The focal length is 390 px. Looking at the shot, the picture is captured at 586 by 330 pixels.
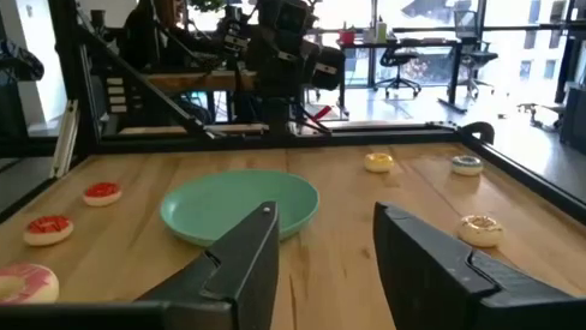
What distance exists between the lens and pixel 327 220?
498 mm

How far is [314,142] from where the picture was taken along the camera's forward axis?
77.1cm

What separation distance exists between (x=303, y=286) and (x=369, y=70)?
450.9 centimetres

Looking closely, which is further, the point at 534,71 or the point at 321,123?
the point at 534,71

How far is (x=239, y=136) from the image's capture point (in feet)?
2.51

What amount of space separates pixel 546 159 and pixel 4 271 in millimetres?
3699

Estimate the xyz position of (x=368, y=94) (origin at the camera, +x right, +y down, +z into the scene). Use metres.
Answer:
(0.952, -0.900, 4.952)

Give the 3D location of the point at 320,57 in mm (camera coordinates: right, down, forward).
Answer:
(41, -165, 596)

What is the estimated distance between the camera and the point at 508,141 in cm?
363.4

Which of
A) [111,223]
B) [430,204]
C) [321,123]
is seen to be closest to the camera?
[111,223]

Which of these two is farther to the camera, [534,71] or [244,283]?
[534,71]

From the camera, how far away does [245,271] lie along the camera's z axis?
0.07 metres

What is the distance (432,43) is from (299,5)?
4318 millimetres

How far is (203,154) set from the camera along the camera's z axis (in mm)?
745

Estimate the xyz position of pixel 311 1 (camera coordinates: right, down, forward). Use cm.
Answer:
(2.8, -24.6, 58.4)

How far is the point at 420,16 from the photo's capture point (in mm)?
4400

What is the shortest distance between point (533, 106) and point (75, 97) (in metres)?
4.55

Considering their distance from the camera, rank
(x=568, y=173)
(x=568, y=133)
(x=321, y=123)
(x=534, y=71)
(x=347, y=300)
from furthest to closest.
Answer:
(x=534, y=71) > (x=568, y=133) > (x=568, y=173) > (x=321, y=123) > (x=347, y=300)

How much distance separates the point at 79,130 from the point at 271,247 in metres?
0.75

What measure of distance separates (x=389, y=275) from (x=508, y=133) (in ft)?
14.09

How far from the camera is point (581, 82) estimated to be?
3345 millimetres

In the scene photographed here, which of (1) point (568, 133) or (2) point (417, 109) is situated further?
(2) point (417, 109)

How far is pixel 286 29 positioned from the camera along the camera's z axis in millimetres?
584
